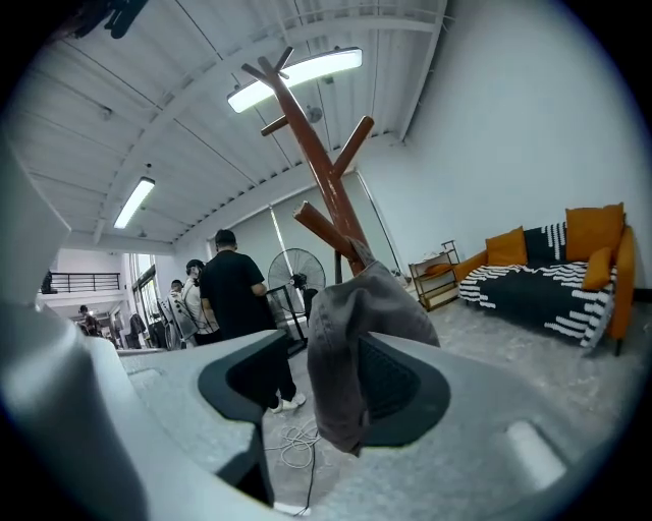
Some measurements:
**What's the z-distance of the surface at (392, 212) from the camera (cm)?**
About 229.0 cm

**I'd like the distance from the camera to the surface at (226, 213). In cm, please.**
About 272.3 cm

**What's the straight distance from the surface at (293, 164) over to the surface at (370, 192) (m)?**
About 1.394 m

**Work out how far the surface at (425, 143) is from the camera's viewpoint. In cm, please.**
About 183.0 cm

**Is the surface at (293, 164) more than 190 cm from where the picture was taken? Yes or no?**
Yes

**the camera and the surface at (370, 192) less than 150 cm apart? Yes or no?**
No

